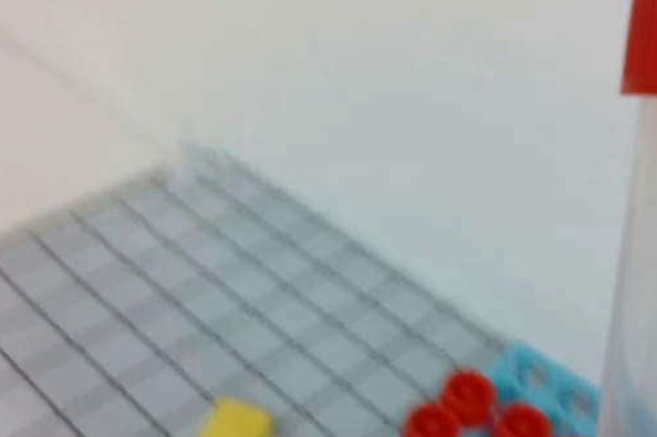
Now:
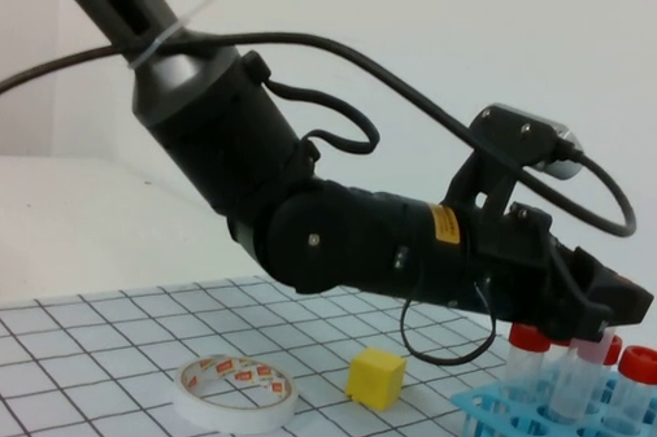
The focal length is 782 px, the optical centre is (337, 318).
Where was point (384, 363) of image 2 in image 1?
out of view
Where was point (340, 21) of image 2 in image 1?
out of view
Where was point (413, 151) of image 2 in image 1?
[272, 34]
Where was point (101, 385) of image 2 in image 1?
out of view
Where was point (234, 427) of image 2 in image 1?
out of view
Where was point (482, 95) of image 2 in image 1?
out of view
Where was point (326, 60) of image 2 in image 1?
out of view
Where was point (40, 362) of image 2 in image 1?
out of view
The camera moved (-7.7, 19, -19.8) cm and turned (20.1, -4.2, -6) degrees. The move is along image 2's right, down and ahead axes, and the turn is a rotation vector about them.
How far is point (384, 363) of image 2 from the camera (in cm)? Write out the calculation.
Match in image 1: out of view, so can't triangulate
Estimated depth: about 61.6 cm
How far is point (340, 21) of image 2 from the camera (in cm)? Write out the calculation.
Match in image 1: out of view, so can't triangulate
Estimated depth: about 92.5 cm
